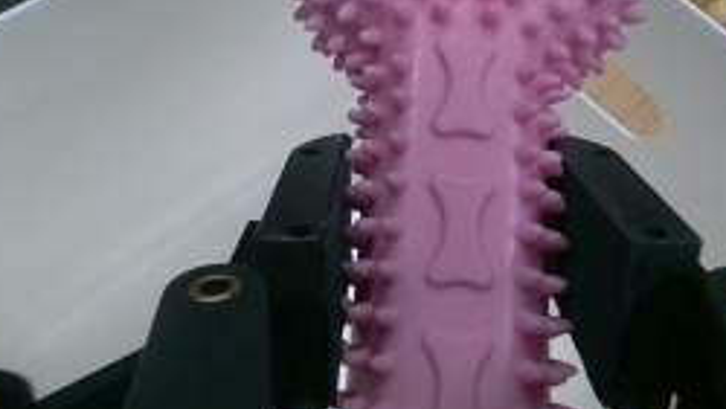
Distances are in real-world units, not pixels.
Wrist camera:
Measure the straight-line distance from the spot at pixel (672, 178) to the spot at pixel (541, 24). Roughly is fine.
158 mm
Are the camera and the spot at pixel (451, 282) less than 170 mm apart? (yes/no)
Yes
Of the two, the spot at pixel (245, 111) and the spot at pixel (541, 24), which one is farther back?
The spot at pixel (245, 111)
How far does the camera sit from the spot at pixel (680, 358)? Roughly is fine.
74 mm
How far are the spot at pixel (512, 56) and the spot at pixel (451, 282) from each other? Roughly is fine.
32 mm
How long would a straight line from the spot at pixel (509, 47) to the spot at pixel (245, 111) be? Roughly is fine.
199 mm
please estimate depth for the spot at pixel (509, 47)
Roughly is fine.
83 mm
